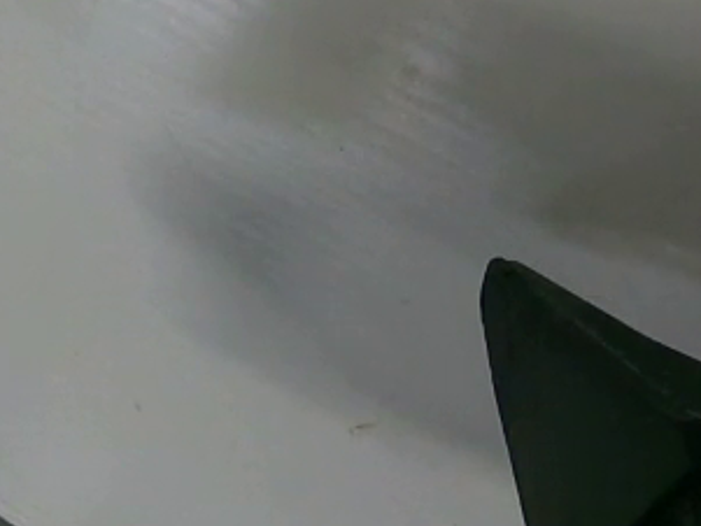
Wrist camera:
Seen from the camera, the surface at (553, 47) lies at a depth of 14.6 centimeters.
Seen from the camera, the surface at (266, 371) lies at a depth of 20.4 centimeters.
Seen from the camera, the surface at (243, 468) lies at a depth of 22.3 centimeters.
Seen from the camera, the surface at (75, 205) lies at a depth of 19.7 centimeters.
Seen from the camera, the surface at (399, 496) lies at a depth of 21.0 centimeters.
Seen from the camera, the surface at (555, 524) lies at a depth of 12.1 centimeters.
